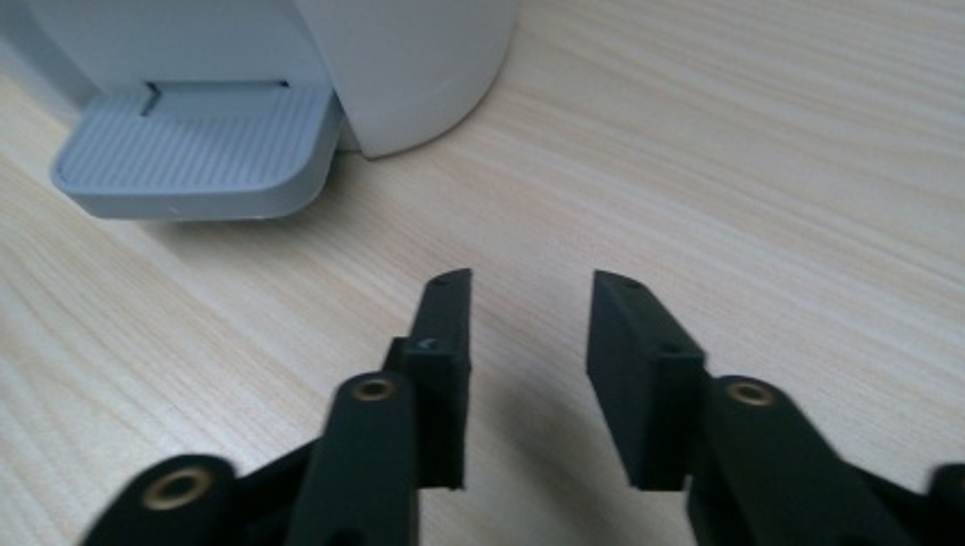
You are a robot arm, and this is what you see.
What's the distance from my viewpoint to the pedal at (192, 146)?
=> 12.7 cm.
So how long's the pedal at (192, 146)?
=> 6.9 cm.
